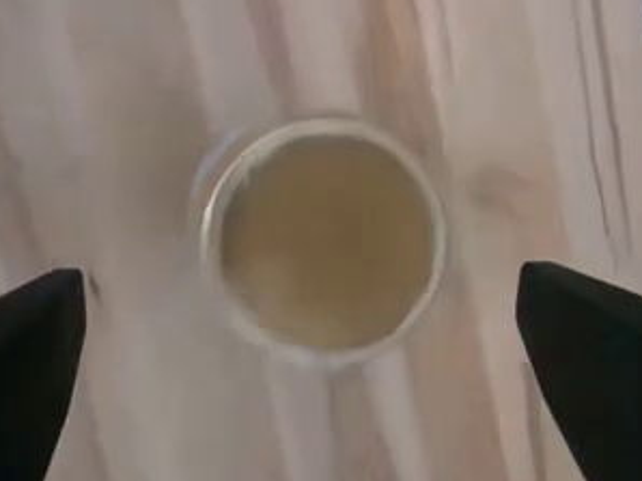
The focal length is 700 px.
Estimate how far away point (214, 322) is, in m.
0.275
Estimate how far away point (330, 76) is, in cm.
27.3
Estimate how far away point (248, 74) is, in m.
0.269
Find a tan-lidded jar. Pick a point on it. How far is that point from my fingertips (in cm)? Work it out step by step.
Where the fingertips would meet: pixel (293, 292), depth ≈ 11.0 cm
Tan-lidded jar: pixel (317, 216), depth ≈ 16.2 cm
Forward = object depth - fingertip depth = 16.2 - 11.0 = 5.2 cm
Right of the fingertips ≈ 1.1 cm
Down from the fingertips ≈ -0.8 cm
Total distance = sqrt(forward^2 + right^2 + down^2) = sqrt(5.2^2 + 1.1^2 + (-0.8)^2) = 5.4 cm
